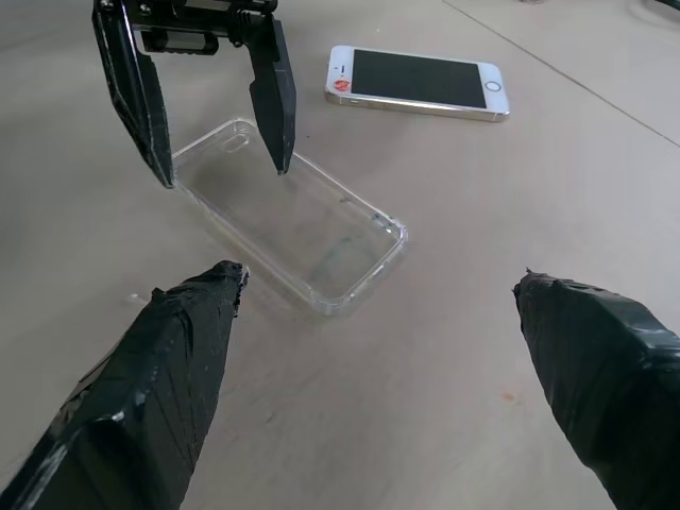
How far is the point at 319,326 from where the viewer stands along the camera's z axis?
0.179 meters

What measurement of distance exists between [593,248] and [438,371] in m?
0.110

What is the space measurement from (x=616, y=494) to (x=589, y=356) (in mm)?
22

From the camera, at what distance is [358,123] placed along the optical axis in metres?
0.255

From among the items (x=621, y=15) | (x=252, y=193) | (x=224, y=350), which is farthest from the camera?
(x=621, y=15)

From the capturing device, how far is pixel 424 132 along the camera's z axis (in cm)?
25.7

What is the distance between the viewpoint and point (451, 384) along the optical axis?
168mm

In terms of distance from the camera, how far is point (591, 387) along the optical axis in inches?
2.81

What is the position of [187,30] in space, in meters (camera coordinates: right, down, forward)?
(-0.067, -0.103, 0.190)

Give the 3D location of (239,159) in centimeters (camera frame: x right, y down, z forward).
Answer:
(-5.2, -5.2, 22.8)

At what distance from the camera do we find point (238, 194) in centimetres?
21.5

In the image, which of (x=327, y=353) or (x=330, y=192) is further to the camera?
(x=330, y=192)

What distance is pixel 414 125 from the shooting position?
260 mm

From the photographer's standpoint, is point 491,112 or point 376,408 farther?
point 491,112

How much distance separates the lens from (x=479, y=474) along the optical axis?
14.9 cm

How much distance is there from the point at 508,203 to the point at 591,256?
0.048 meters

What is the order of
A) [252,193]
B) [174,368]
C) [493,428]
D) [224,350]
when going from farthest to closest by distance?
1. [252,193]
2. [493,428]
3. [224,350]
4. [174,368]

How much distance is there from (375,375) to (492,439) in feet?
0.161

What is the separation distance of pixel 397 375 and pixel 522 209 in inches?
4.68

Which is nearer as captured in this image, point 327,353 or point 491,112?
point 327,353

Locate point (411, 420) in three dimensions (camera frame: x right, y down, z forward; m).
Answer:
(0.029, 0.063, 0.159)

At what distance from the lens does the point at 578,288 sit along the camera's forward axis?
0.080 m

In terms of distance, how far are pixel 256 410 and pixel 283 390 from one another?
0.012 m
